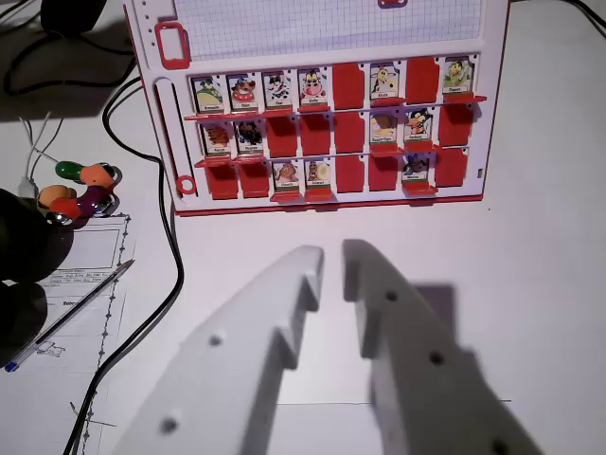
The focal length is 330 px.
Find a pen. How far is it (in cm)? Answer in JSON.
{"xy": [71, 313], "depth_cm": 31.3}
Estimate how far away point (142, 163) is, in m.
0.377
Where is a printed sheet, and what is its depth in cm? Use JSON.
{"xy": [90, 284], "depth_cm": 32.3}
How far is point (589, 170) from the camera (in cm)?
33.1
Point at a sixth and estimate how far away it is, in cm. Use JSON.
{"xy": [383, 127], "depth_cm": 29.9}
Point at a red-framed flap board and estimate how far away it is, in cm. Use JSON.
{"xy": [489, 114], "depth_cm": 29.0}
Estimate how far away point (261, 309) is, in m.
0.094
